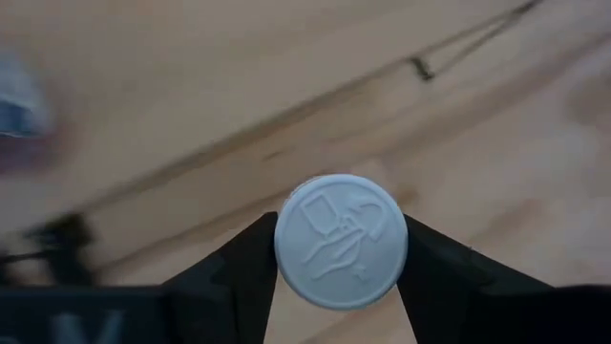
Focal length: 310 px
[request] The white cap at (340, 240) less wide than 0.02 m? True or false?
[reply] False.
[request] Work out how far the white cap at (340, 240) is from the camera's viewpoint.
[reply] About 3.3 in.
